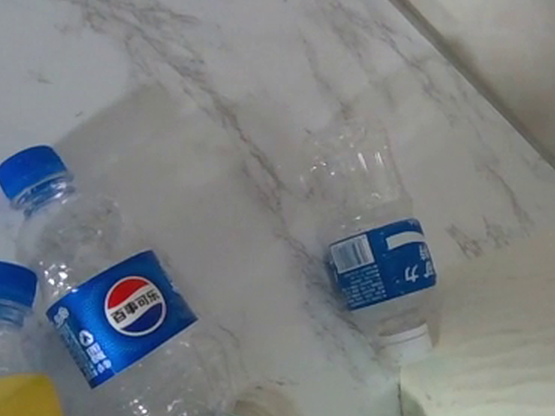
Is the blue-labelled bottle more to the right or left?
Right.
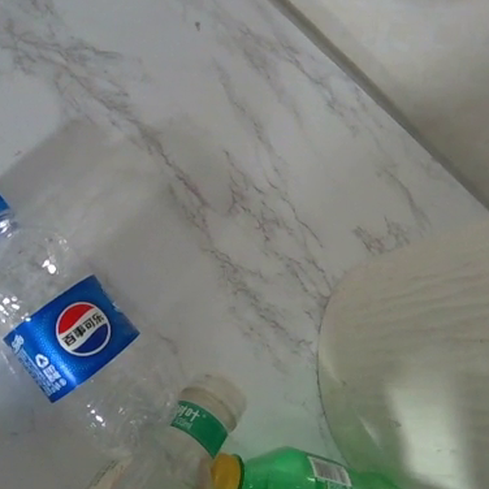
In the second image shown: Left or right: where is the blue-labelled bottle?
Left.
